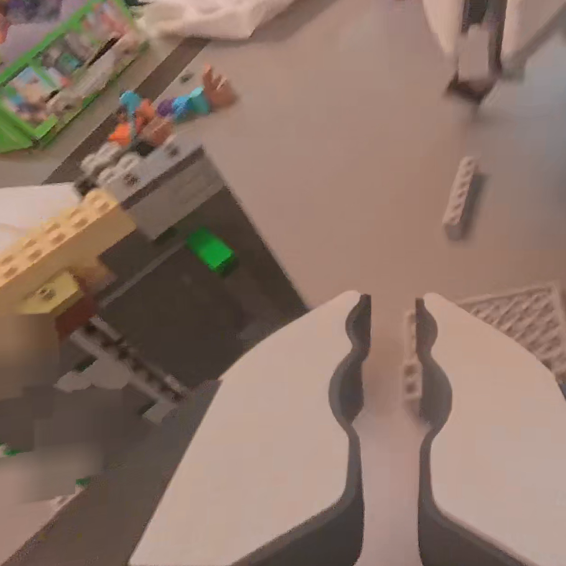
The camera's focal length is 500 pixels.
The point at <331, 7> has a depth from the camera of 19.3 inches.
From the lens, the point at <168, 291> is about 7.9 inches away.
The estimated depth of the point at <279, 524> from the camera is 2.6 inches.
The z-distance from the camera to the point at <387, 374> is 7.9 inches.
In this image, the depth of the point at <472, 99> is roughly 11.7 inches.
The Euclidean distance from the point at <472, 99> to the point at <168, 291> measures 8.6 inches.
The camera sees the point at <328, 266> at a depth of 10.3 inches.
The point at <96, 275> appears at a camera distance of 7.1 inches.
